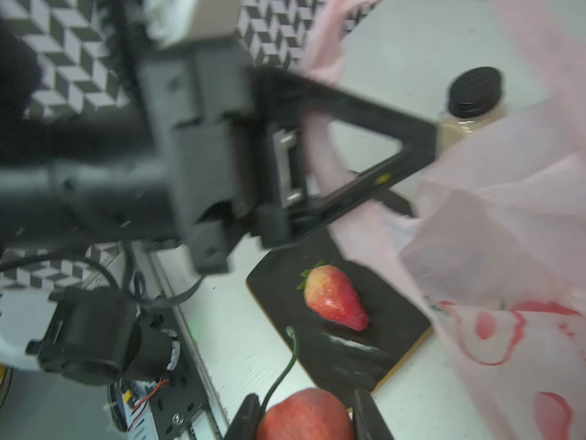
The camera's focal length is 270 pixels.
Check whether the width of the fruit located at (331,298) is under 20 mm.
no
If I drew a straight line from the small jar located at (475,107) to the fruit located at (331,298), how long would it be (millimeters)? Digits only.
195
